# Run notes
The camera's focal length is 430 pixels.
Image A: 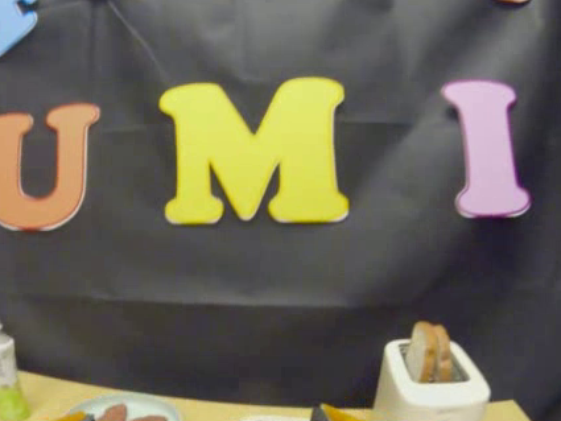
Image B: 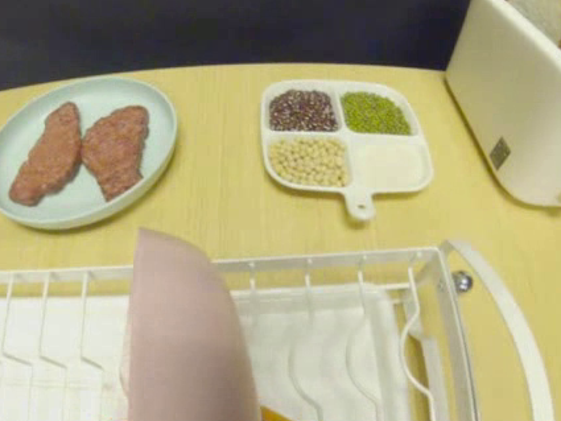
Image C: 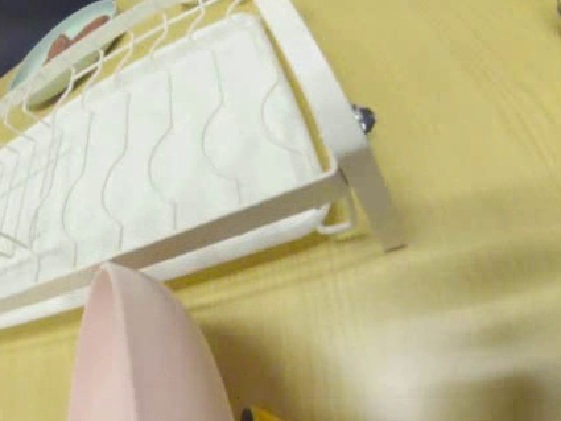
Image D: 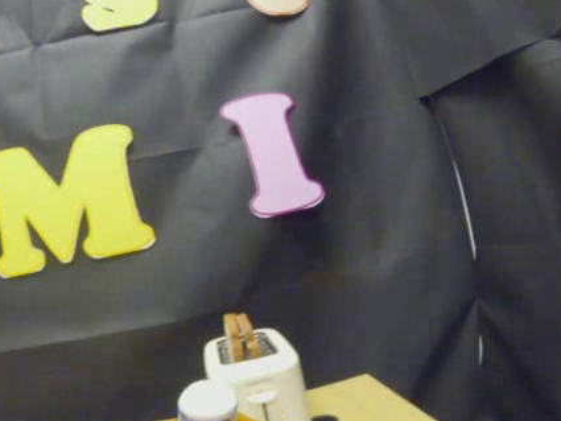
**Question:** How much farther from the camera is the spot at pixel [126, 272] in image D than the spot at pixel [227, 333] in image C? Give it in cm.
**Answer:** 60.5 centimetres

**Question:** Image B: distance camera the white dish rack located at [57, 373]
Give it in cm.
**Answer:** 25.9 centimetres

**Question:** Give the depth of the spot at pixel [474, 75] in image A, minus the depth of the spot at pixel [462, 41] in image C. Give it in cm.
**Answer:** 54.1 centimetres

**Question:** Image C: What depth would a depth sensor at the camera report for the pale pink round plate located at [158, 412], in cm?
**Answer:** 8.4 centimetres

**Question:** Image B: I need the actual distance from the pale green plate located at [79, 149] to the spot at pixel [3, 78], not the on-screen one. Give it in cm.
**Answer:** 28.3 centimetres

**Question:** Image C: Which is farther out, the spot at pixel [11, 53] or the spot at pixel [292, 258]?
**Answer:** the spot at pixel [11, 53]

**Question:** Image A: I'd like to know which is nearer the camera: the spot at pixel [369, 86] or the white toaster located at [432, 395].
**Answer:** the white toaster located at [432, 395]

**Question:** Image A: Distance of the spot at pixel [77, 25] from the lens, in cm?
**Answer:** 79.0 centimetres

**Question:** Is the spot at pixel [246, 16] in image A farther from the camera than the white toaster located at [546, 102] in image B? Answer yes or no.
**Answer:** yes

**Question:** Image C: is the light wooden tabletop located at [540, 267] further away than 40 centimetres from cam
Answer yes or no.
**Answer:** no

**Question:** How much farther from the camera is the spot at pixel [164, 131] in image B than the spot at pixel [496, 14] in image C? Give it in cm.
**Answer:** 15.7 centimetres

